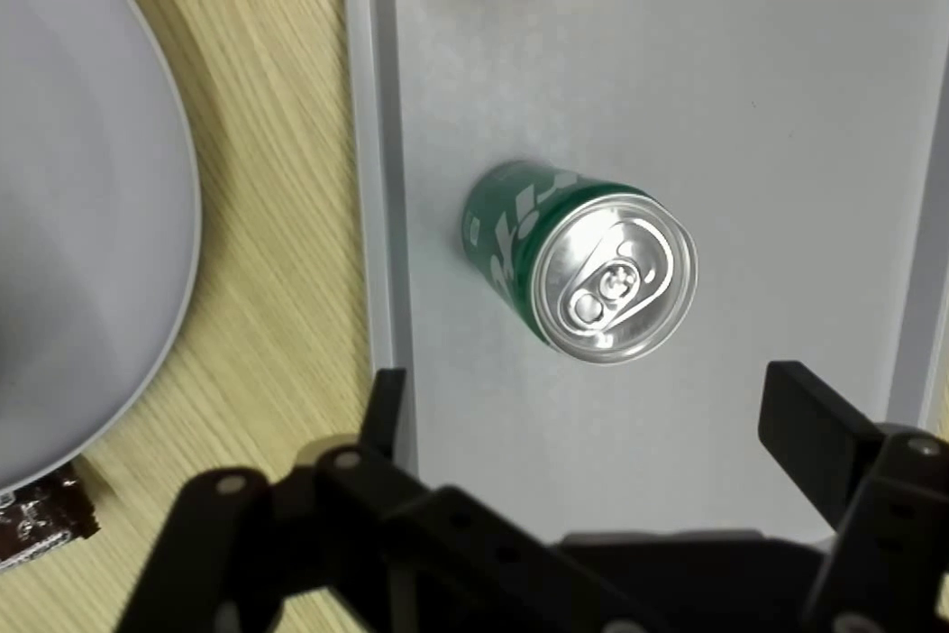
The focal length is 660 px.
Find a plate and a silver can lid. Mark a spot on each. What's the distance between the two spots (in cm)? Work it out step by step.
Plate: at (41, 178), depth ≈ 25.5 cm
Silver can lid: at (614, 278), depth ≈ 19.6 cm
Offset across the image ≈ 21.1 cm
Depth offset = 25.5 − 19.6 = 5.9 cm
Distance = √(offset across the image² + depth offset²) = √(21.1² + 5.9²) = 21.9 cm
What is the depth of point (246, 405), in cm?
29.9
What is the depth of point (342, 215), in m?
0.286
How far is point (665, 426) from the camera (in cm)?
34.7
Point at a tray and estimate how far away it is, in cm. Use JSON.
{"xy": [790, 114], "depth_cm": 31.0}
